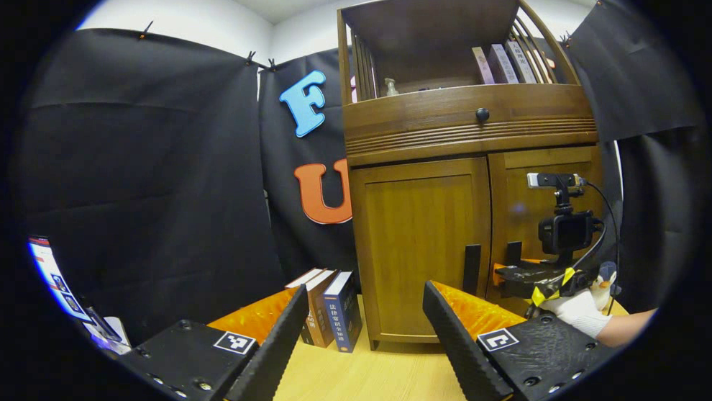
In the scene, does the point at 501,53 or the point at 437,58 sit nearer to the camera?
the point at 501,53

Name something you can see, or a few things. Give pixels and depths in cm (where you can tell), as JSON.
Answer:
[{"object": "light wooden table", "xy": [357, 384]}, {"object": "round knob", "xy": [481, 114], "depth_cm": 33.6}]

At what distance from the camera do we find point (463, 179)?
0.378 m

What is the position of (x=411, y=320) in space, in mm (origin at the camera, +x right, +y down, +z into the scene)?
(123, 317, 454)

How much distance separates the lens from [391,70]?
0.727m

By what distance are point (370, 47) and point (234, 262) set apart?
1.068 m

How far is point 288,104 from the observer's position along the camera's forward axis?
0.984 metres

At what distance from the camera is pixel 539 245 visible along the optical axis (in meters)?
0.336

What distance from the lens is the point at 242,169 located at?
0.879 m

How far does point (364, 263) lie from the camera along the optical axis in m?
0.465

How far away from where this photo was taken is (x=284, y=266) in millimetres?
1073

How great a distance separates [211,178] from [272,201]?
340mm

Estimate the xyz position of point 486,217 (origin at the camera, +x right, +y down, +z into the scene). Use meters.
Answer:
(0.235, 0.038, 0.369)

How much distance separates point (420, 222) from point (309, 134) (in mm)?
742

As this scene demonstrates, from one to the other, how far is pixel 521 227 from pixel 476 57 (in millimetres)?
559

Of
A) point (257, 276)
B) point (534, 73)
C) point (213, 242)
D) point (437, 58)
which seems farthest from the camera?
point (257, 276)

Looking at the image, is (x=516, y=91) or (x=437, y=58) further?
(x=437, y=58)

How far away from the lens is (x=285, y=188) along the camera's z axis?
1008 mm
